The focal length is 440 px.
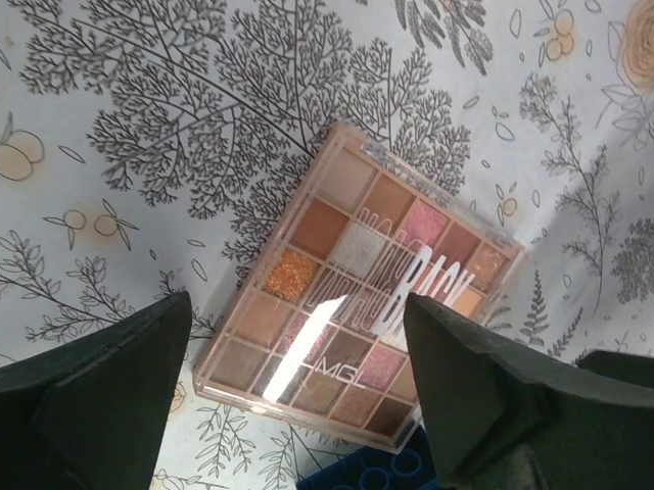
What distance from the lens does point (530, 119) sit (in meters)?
0.181

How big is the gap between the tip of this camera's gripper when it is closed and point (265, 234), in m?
0.027

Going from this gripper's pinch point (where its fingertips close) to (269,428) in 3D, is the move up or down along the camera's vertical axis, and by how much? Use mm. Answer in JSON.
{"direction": "down", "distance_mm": 56}

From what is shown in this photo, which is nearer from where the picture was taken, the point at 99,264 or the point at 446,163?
the point at 99,264

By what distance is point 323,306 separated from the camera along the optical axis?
0.562ft

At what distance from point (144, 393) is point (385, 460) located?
0.134 m

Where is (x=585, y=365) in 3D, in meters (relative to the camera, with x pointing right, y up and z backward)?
(0.124, -0.058, -0.217)

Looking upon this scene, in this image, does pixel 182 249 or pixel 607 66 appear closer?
pixel 182 249

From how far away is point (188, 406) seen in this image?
16.3cm

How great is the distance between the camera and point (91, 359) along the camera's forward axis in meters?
0.083

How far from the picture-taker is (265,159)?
0.477ft

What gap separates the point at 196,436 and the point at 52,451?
11.2 centimetres

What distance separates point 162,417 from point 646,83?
0.232 metres

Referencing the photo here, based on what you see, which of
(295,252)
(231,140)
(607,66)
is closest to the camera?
(231,140)

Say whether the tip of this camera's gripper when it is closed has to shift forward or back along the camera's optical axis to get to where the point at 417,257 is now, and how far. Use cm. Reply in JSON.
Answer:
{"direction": "forward", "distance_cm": 3.1}

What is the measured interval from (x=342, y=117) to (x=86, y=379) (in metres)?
0.112

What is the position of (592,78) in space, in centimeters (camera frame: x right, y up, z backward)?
(10.8, 6.9, -18.6)

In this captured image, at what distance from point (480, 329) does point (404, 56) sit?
0.314ft

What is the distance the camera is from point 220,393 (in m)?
0.165

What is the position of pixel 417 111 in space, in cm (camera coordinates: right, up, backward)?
(3.2, 4.8, -16.1)

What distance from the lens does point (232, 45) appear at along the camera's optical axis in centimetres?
13.1

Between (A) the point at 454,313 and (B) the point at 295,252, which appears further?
(B) the point at 295,252

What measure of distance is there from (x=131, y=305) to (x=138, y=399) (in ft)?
0.166

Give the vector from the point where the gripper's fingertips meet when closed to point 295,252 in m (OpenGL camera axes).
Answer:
(0.000, 0.018, -0.011)

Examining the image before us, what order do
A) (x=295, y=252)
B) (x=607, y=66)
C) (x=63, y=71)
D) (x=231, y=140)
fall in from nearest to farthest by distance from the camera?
(x=63, y=71) < (x=231, y=140) < (x=295, y=252) < (x=607, y=66)

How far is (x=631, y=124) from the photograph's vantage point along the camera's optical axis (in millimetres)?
203

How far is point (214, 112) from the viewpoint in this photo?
135 millimetres
